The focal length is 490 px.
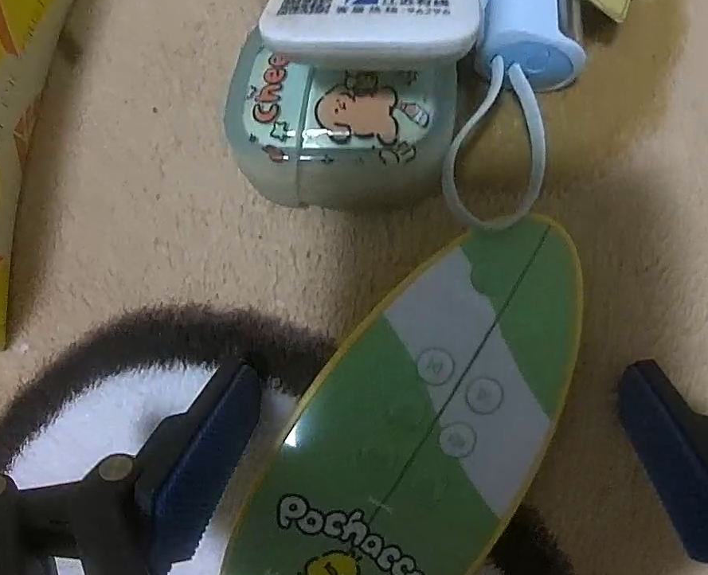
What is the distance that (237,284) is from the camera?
0.123 meters

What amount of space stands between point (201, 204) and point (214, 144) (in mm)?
18

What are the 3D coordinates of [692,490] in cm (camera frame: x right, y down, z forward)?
(5.7, 3.8, 6.7)

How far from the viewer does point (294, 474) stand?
0.343 feet

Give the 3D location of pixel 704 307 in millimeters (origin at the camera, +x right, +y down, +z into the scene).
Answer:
(87, 8, 101)

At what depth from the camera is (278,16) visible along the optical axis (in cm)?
7.9

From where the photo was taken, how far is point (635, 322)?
105mm

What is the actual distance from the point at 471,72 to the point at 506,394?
0.084m

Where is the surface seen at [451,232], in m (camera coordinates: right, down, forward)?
(0.023, -0.013, 0.116)

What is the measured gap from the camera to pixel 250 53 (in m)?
0.110

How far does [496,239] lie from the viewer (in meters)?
0.108

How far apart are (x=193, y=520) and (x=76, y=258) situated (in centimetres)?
9.0

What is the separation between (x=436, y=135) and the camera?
101 mm

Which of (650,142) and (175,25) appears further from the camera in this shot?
(175,25)

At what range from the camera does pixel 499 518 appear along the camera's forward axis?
0.097m

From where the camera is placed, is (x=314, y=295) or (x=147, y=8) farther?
(x=147, y=8)

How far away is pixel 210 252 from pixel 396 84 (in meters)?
0.064

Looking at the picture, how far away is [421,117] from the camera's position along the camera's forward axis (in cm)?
10.0

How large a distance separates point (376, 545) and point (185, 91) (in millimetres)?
133

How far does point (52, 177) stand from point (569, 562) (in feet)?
0.612
